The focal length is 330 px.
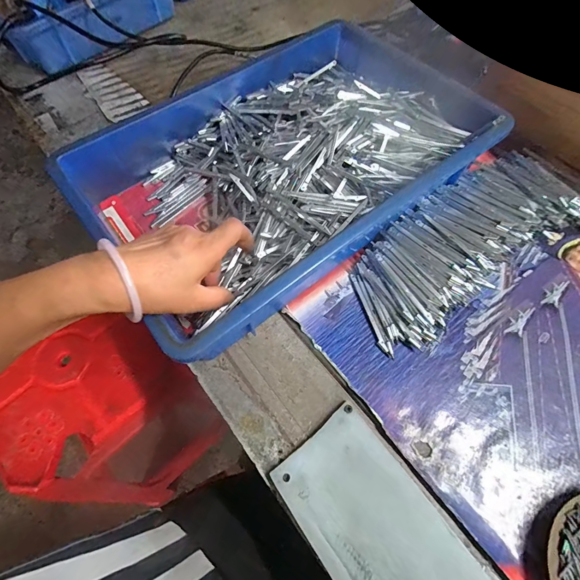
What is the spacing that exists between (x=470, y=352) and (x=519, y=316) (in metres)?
0.067

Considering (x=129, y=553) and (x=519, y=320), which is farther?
(x=519, y=320)

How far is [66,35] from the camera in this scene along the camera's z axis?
0.513m

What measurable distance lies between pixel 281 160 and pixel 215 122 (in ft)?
0.395

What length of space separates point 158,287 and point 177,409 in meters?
0.593

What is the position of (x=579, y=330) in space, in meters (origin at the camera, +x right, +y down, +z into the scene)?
(0.289, 0.040, 0.331)

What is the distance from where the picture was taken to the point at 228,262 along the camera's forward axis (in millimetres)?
356

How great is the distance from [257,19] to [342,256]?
52.6cm

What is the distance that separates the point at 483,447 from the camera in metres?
0.287

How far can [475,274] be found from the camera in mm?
335

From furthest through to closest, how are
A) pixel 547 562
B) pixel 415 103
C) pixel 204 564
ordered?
pixel 415 103
pixel 204 564
pixel 547 562

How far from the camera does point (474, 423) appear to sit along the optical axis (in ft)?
0.971

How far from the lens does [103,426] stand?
0.464m

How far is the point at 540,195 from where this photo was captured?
0.370 metres

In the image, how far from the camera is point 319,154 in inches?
14.80

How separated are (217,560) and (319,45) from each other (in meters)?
0.622

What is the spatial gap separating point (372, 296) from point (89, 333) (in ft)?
1.445

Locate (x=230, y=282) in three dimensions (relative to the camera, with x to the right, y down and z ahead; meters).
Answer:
(-0.061, -0.007, 0.343)

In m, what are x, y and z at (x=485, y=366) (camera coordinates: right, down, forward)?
(0.188, 0.074, 0.319)

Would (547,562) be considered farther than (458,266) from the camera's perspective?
No

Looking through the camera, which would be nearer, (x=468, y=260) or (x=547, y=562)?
(x=547, y=562)

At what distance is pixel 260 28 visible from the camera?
1.943 feet

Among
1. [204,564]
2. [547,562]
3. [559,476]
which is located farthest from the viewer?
[204,564]
